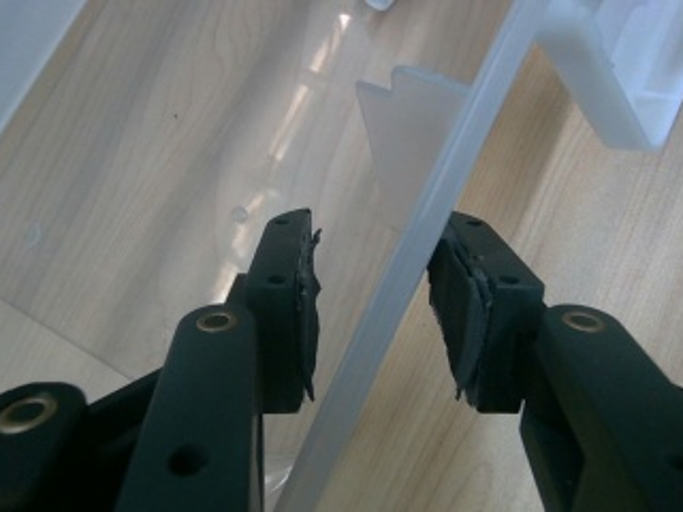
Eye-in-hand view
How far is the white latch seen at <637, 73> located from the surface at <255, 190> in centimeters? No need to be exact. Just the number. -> 13
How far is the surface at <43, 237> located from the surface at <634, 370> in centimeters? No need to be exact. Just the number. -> 20
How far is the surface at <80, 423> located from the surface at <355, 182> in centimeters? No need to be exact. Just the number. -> 13
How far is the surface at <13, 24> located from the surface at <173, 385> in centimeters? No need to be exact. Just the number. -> 23
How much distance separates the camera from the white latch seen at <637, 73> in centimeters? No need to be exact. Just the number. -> 11
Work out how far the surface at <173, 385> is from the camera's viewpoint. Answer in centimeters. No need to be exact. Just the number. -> 6
